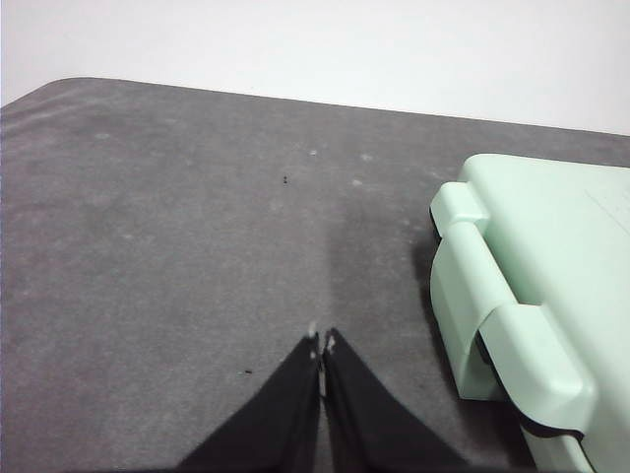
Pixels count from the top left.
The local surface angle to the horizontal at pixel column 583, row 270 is 2°.
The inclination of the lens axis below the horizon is 33°.
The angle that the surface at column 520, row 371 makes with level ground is 78°.
